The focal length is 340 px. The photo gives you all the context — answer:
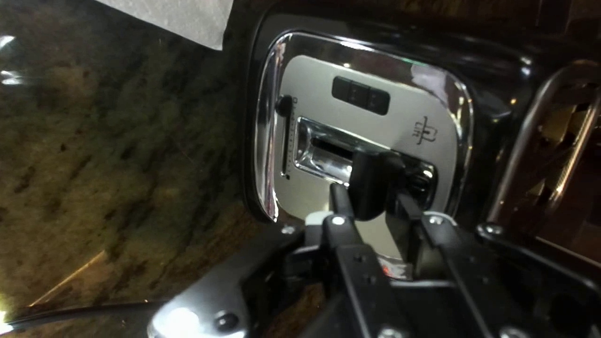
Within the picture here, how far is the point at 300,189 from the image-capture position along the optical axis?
22.6cm

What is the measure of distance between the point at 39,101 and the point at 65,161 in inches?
1.38

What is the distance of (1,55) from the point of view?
160 millimetres

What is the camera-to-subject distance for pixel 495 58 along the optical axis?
15.4cm

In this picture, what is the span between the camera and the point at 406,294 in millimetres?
92

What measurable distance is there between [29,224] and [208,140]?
115 millimetres

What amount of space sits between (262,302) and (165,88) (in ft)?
0.515

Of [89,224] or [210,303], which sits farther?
[89,224]

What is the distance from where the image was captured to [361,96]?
182 millimetres

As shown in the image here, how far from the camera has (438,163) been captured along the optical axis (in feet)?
0.530

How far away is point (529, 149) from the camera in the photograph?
153 mm

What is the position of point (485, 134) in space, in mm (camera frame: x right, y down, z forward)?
(78, -16, 148)

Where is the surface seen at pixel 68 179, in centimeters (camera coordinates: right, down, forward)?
(-13.4, 0.5, 19.7)

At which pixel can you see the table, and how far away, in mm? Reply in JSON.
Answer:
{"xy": [117, 140], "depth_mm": 208}

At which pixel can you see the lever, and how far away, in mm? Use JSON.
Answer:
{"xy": [371, 192], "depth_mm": 162}

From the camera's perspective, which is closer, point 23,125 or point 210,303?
point 210,303

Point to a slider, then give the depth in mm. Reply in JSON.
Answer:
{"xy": [284, 106], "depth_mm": 217}

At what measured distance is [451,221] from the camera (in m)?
0.128

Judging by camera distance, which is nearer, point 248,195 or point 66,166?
point 66,166

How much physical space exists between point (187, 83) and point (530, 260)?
8.12 inches
